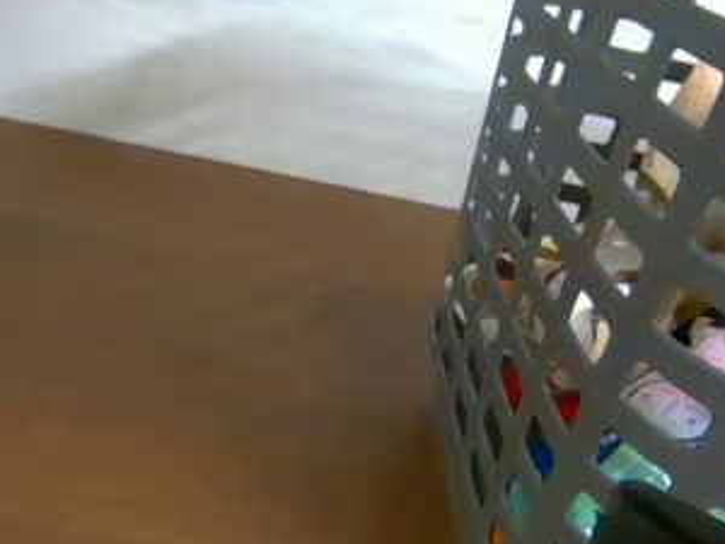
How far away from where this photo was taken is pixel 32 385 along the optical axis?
1.125 ft

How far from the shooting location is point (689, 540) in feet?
0.286

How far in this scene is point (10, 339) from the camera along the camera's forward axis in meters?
0.366

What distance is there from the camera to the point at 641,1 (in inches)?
8.76

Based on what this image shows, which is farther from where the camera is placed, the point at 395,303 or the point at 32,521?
the point at 395,303

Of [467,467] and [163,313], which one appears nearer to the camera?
[467,467]

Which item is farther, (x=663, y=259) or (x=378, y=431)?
(x=378, y=431)

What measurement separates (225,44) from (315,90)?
0.076 meters

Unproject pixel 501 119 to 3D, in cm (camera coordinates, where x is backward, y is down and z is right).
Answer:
(-32.7, -6.1, 5.3)

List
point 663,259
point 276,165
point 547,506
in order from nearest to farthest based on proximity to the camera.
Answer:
point 663,259 → point 547,506 → point 276,165

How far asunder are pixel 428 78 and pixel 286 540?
1.278ft

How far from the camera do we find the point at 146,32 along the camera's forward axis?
1.846 ft

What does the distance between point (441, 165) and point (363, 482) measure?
33.8 cm

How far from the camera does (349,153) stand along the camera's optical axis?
62.8cm

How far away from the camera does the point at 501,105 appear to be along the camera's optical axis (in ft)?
1.079

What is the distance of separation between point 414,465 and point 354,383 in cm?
5.9

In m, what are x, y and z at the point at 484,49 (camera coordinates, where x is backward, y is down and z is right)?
(-0.596, -0.163, 0.086)

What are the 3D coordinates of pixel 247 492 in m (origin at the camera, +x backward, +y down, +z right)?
(-0.331, 0.093, -0.049)

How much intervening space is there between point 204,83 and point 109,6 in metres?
0.090

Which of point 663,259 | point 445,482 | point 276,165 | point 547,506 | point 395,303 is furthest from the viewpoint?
point 276,165

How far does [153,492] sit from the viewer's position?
0.314 metres

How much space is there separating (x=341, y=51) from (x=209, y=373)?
0.296 m

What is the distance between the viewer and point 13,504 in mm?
286
